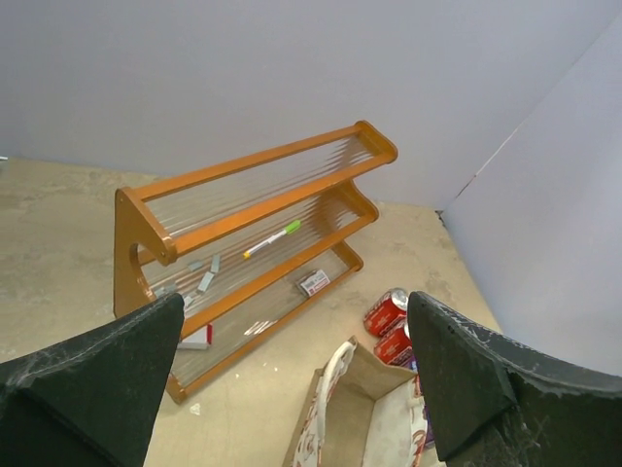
[INFO] foreground pick, point (171,446) vs point (62,232): point (171,446)
[INFO] camera depth of point (416,253): 104 centimetres
[INFO] farther from camera (point (504,131) vs point (244,186)): point (504,131)
[INFO] point (86,288) distance to camera: 64 centimetres
[INFO] depth to point (448,165): 109 centimetres
